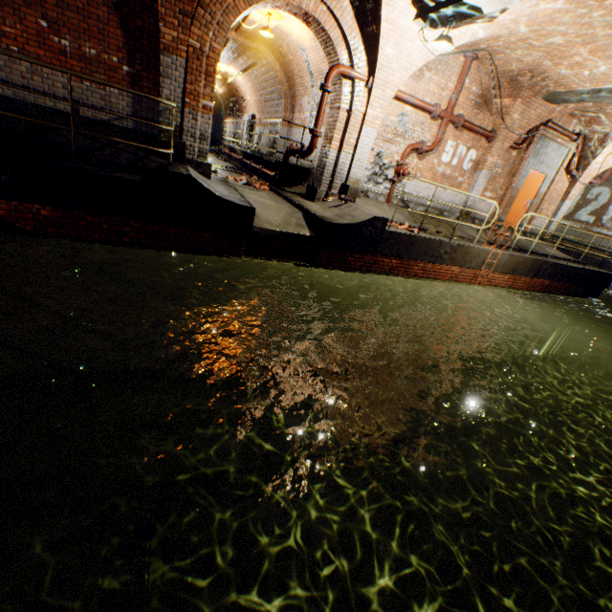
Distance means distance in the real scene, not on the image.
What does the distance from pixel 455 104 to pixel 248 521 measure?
12.2 m

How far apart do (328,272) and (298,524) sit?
5539 mm

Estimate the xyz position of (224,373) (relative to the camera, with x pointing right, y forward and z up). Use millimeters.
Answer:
(-2117, 7922, -1745)

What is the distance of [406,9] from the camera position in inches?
257

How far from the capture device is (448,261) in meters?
9.10

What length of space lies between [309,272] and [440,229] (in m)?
4.80

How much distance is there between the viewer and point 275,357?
8805mm

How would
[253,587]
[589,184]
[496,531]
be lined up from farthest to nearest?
1. [589,184]
2. [496,531]
3. [253,587]

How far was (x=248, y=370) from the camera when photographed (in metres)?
8.16

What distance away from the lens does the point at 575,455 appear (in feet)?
33.3

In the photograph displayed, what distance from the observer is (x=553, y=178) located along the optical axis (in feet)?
39.8

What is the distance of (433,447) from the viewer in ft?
28.4

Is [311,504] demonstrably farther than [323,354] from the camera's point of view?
No

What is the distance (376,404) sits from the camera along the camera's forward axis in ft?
30.3

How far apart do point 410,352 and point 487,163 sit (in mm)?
6978

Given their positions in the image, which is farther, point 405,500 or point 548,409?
point 548,409

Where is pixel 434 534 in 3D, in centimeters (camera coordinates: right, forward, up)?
(270, 643, -480)

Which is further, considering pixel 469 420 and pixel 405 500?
pixel 469 420

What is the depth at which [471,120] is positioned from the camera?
9.72 metres

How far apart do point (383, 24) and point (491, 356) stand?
1193 centimetres

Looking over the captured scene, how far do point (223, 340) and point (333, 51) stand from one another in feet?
25.4

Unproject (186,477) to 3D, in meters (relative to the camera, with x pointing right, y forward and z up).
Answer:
(-2.37, 6.09, -3.42)

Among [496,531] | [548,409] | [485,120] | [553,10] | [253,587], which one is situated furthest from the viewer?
[548,409]
